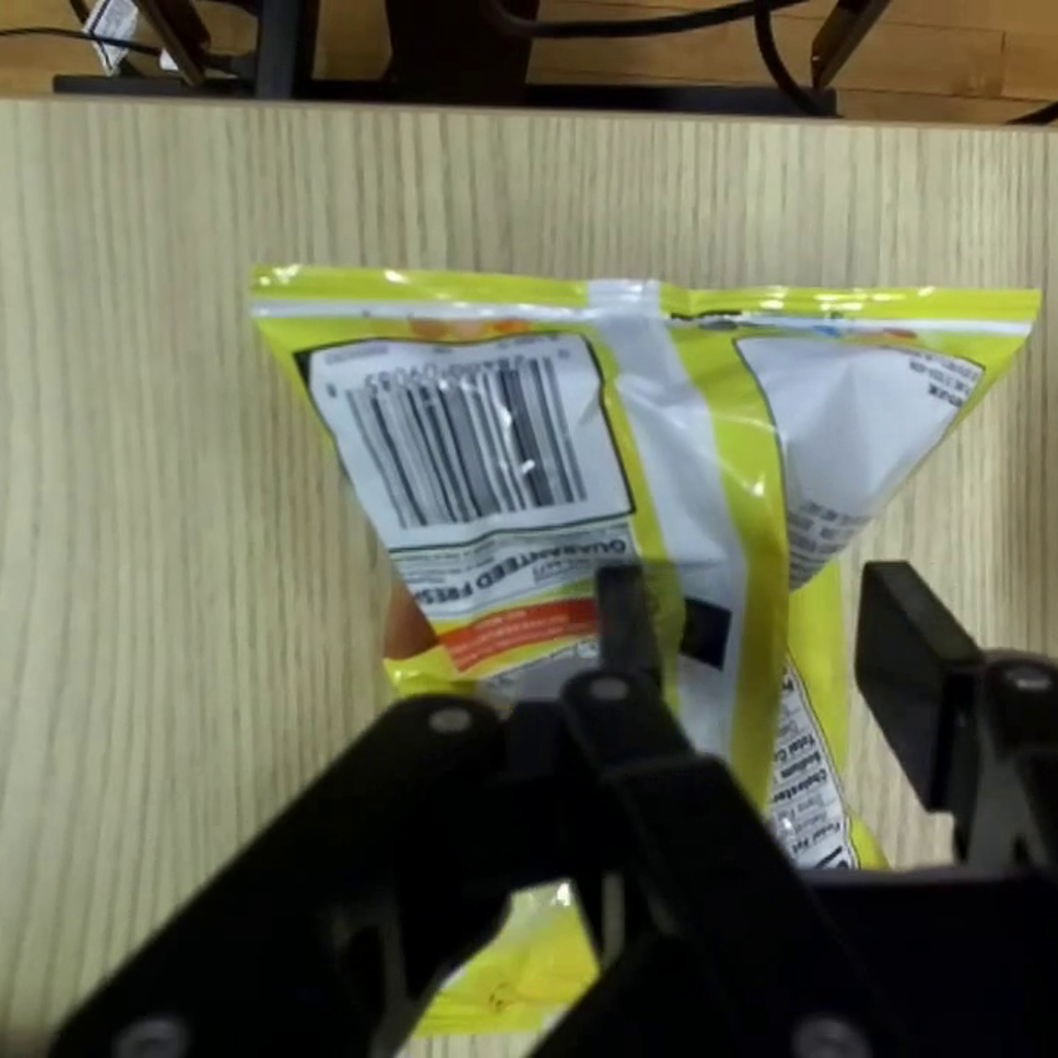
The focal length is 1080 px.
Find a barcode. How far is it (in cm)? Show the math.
Location: (466, 431)
Edge pixels: (372, 457), (567, 421)
Span in the image = sqrt((567 - 372)^2 + (457 - 421)^2) = 198 px
Actual span: about 3.0 cm
Depth = focal length * actual span / span in the image = 1080 * 3.0 / 198 = 16.4 cm
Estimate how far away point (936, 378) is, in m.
0.16
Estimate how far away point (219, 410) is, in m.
0.21
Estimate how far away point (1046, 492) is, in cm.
23.8
